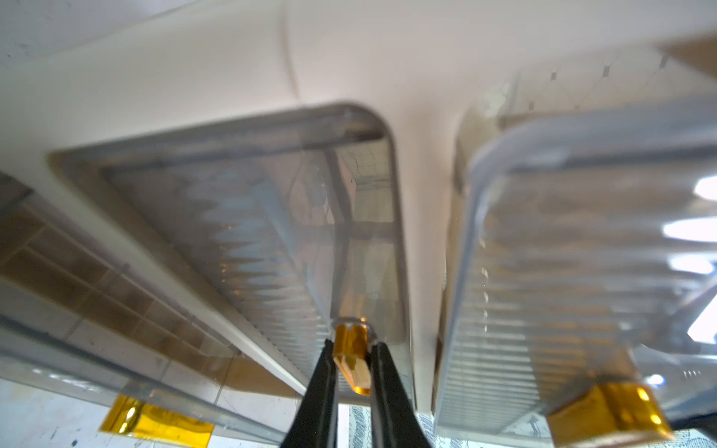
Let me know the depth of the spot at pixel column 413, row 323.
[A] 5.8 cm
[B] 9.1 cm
[B] 9.1 cm
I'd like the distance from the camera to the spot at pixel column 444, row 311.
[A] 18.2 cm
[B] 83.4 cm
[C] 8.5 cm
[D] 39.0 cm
[C] 8.5 cm
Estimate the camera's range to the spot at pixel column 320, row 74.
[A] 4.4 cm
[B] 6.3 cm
[A] 4.4 cm
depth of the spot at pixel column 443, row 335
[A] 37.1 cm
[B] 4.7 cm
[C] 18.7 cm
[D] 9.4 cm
[D] 9.4 cm
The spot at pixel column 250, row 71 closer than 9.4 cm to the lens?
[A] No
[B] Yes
[B] Yes
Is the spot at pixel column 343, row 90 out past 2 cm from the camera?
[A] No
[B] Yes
[B] Yes
